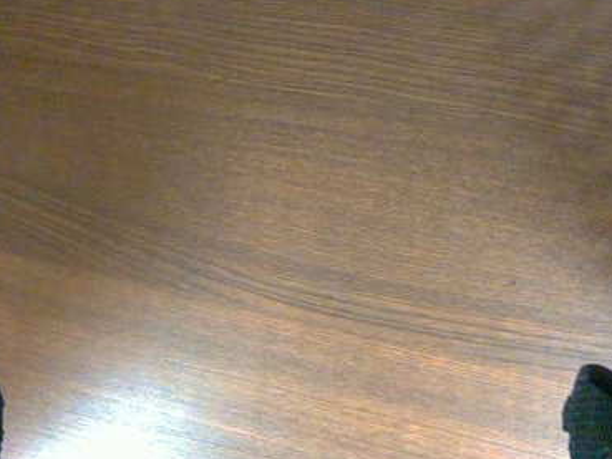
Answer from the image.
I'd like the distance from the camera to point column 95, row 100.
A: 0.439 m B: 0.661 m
A: 0.439 m

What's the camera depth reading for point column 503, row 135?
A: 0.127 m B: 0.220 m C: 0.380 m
C: 0.380 m

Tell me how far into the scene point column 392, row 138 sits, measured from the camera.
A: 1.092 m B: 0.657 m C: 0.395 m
C: 0.395 m

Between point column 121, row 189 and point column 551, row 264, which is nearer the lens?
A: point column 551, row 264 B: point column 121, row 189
A: point column 551, row 264

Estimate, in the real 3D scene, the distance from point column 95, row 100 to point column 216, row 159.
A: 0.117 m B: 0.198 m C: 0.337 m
A: 0.117 m

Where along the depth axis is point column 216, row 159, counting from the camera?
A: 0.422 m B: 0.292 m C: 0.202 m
A: 0.422 m

